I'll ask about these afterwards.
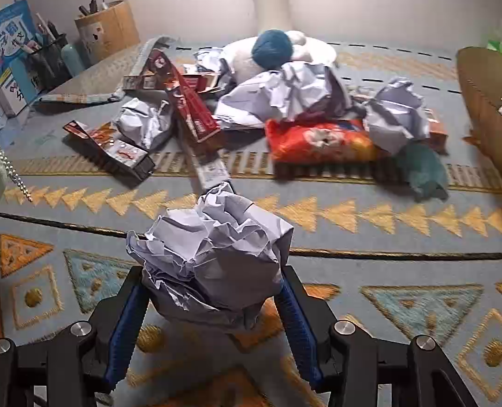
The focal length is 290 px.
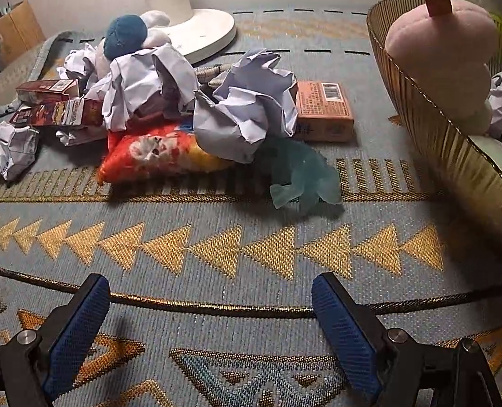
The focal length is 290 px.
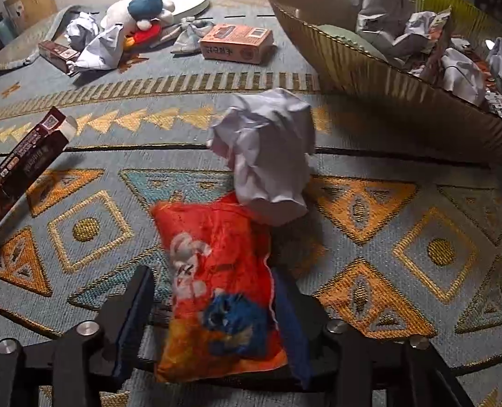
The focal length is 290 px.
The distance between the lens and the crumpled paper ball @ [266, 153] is 11.3 cm.
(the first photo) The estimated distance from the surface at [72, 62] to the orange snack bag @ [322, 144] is 44.4 cm.
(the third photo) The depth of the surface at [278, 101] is 12.2 cm.
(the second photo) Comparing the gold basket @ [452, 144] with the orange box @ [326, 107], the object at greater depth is the orange box.
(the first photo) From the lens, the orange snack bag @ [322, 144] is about 19.4 cm away.
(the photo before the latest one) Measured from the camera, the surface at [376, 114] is 18.6 cm away.
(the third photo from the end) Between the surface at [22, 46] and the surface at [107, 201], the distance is 46.7 cm.
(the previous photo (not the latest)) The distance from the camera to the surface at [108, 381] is 10.1 cm.
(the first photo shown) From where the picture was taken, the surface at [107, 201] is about 20.8 cm away.
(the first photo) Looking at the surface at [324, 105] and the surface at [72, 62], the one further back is the surface at [72, 62].
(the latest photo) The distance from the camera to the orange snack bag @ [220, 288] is 10.1 cm.
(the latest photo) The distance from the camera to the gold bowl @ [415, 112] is 11.5 cm.
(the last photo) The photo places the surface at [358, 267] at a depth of 13.1 cm.
